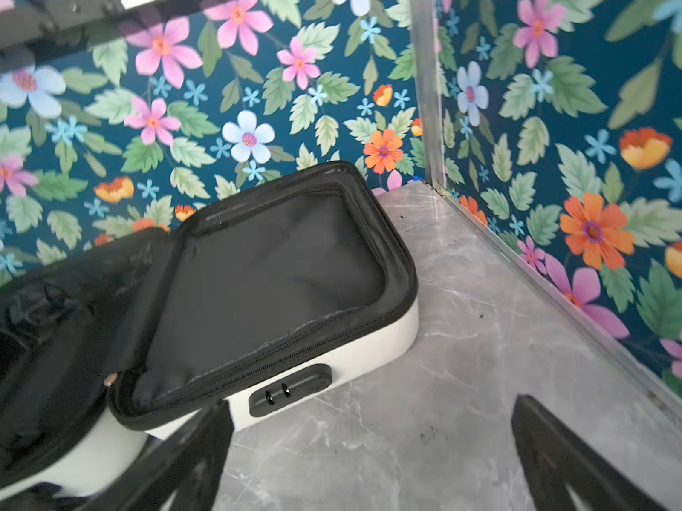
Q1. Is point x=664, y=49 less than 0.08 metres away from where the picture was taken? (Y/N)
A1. N

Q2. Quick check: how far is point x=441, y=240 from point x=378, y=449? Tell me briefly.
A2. It's about 0.297 metres.

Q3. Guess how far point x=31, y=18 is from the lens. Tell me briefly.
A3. 0.380 metres.

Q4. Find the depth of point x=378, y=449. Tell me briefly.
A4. It's 0.281 metres away.

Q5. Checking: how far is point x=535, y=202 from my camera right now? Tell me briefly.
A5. Around 0.366 metres.

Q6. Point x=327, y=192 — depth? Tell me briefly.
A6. Somewhere near 0.477 metres.

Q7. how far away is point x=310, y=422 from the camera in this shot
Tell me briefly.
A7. About 0.322 metres.

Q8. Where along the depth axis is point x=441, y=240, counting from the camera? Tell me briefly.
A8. The depth is 0.458 metres.

